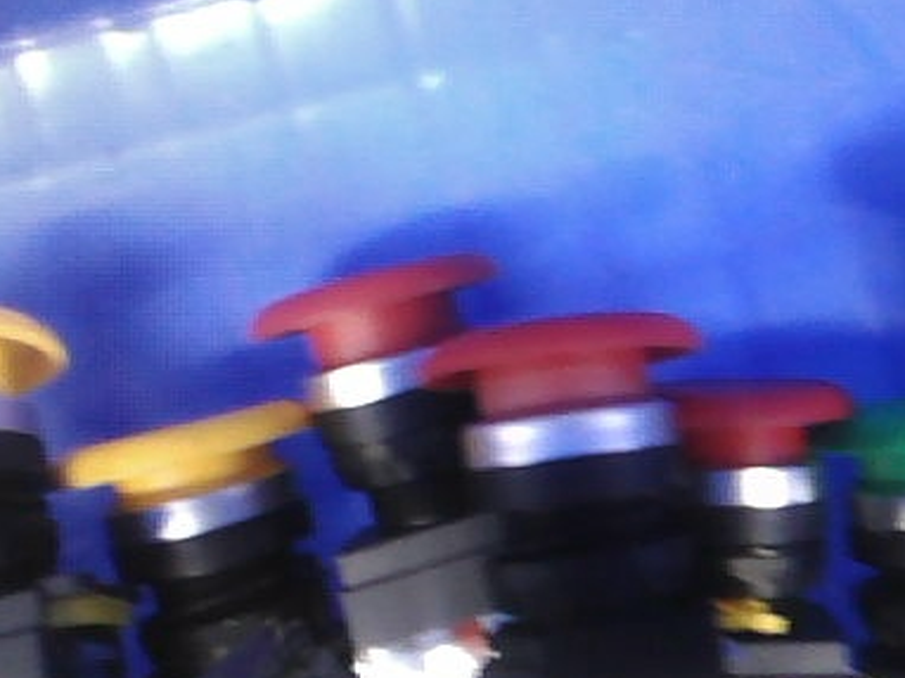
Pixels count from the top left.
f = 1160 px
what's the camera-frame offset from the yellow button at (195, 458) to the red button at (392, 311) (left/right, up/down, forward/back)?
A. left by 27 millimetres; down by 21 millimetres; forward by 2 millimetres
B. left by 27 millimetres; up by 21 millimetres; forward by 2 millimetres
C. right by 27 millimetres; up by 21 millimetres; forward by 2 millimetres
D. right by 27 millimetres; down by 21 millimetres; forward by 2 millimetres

C.

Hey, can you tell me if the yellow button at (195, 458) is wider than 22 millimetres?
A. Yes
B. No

B.

